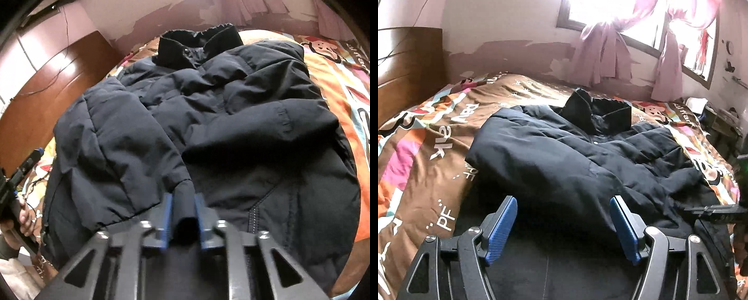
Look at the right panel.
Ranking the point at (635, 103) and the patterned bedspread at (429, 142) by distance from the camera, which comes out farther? point at (635, 103)
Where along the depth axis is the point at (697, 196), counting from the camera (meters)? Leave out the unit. 0.269
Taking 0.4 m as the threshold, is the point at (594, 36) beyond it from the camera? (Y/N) Y
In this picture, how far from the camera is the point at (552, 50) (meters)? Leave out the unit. 0.979
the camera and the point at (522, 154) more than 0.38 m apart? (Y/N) N
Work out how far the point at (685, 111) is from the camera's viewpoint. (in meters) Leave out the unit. 1.025
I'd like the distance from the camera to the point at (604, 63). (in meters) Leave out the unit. 0.970
